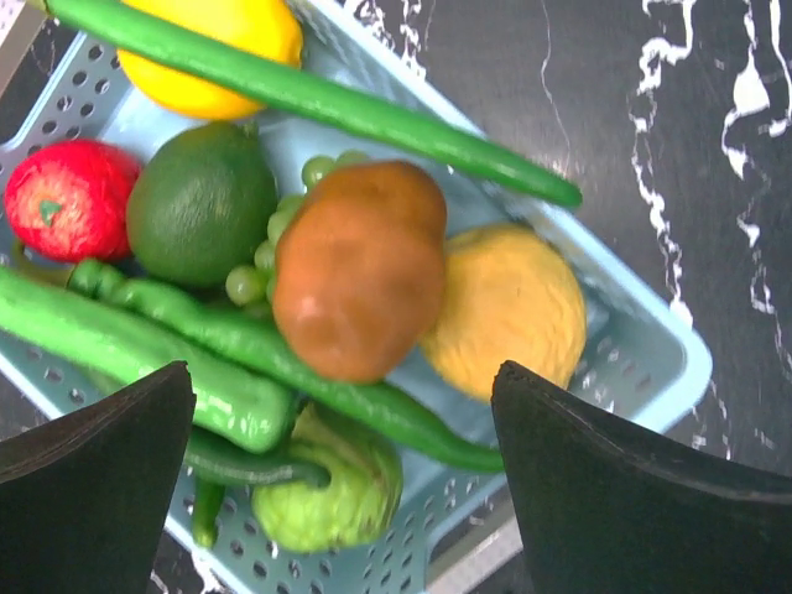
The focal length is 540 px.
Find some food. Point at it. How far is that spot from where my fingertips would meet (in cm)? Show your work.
Where the fingertips would meet: at (340, 371), depth ≈ 14.9 cm
Food: at (71, 182), depth ≈ 24.6 cm
Forward = object depth - fingertip depth = 24.6 - 14.9 = 9.7 cm
Right of the fingertips ≈ -12.6 cm
Down from the fingertips ≈ -7.4 cm
Distance = √(forward² + right² + down²) = √(9.7² + (-12.6)² + (-7.4)²) = 17.5 cm
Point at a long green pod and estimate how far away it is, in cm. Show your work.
Pixel: (89, 333)
Edge pixels: (41, 346), (67, 291)
Size in pixels = √((67 - 41)² + (346 - 291)²) = 61 px
Physical size ≈ 2.5 cm
Distance = focal length · physical size / size in pixels = 540 · 2.5 / 61 = 22.1 cm
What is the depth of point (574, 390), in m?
0.258
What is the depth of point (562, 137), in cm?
25.6
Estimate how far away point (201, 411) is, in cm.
23.0
